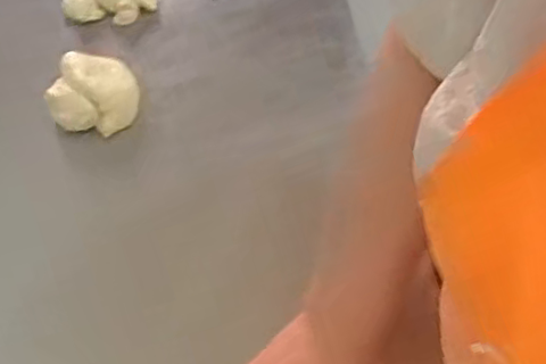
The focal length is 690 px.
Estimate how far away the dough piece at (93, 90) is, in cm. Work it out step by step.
Edges: (44, 96), (142, 96)
Actual size ≈ 8.3 cm
Apparent size = 142 − 44 = 98 px
Depth = focal length × actual size / apparent size = 690 × 8.3 / 98 = 58.4 cm
